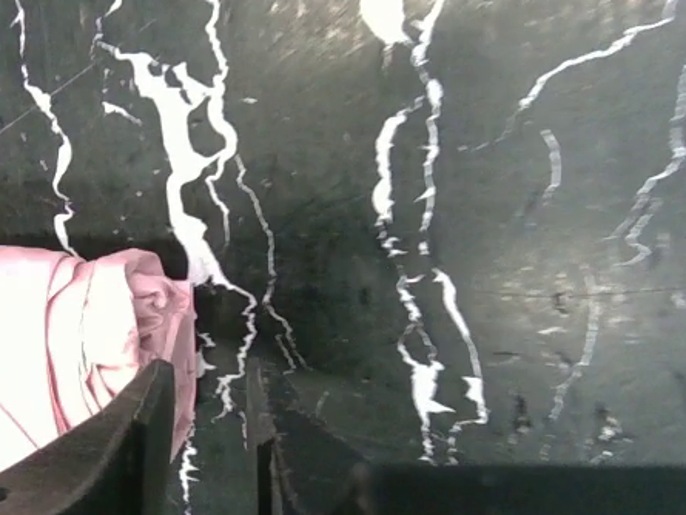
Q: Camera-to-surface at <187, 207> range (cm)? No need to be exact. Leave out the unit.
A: 18
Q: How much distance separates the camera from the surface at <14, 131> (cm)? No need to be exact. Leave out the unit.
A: 18
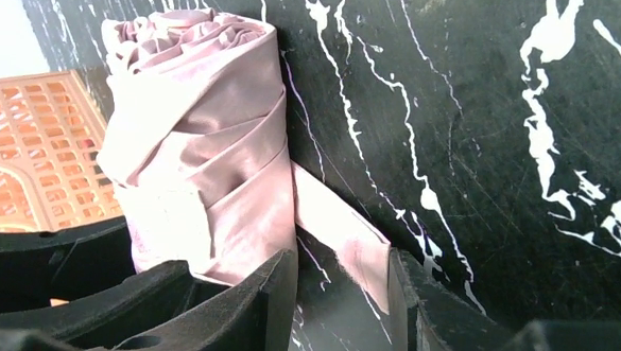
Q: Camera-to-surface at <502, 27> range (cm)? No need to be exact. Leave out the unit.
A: 10
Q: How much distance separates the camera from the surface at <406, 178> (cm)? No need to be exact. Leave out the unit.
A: 14
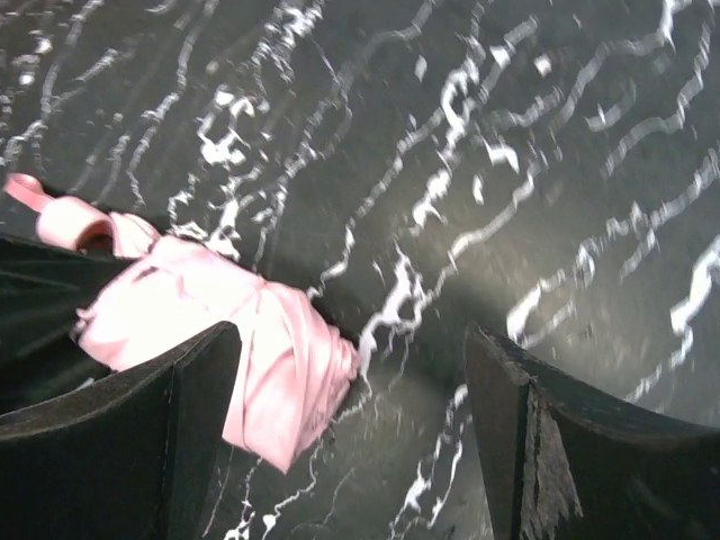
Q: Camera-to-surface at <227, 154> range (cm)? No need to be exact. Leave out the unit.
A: 27
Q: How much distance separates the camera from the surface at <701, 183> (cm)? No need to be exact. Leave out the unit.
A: 22
